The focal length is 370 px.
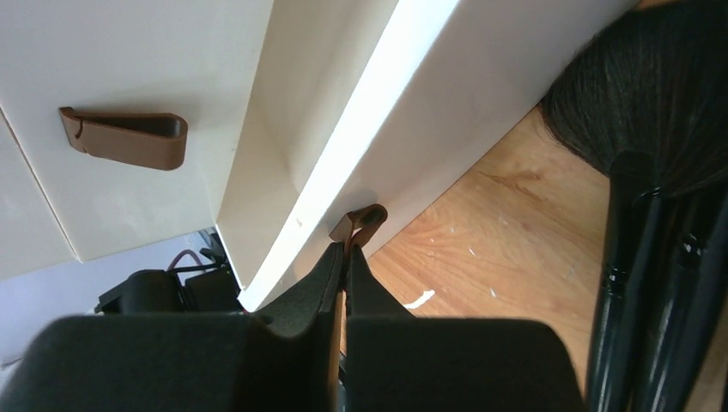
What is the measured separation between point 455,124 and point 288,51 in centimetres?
18.2

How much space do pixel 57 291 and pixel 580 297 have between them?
2.694ft

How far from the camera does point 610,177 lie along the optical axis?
0.390 ft

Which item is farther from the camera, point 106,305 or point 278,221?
point 106,305

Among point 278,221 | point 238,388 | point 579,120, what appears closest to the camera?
point 238,388

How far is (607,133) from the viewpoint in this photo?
118mm

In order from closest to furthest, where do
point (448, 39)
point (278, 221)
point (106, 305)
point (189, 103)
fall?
1. point (448, 39)
2. point (189, 103)
3. point (278, 221)
4. point (106, 305)

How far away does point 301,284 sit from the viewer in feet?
0.33

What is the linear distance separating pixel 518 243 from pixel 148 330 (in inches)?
5.89

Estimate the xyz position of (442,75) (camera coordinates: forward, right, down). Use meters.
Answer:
(0.090, 0.020, -0.031)

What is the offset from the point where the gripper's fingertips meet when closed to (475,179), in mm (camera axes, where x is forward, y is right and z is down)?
(17, 57, -30)

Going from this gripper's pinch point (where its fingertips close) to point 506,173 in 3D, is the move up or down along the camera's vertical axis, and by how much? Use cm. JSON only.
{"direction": "up", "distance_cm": 3.2}

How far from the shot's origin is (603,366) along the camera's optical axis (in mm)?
130

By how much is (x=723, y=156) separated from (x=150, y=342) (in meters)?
0.13

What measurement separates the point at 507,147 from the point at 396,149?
0.06 metres

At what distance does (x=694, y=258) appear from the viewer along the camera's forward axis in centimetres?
10.7

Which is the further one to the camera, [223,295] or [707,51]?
[223,295]

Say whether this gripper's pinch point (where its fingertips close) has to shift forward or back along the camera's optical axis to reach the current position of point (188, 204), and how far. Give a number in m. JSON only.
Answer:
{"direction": "forward", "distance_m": 0.068}

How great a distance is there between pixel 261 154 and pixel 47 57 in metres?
0.17

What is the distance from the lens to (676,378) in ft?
0.38

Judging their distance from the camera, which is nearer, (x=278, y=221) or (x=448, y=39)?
(x=448, y=39)

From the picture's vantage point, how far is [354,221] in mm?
136

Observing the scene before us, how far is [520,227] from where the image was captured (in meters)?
0.15

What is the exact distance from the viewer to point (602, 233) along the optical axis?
0.419ft

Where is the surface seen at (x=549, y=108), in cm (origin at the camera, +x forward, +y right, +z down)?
(13.2, 6.8, -3.4)

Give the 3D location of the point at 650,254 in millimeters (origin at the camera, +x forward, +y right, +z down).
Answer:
(114, 90, 16)

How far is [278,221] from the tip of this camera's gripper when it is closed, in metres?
0.13
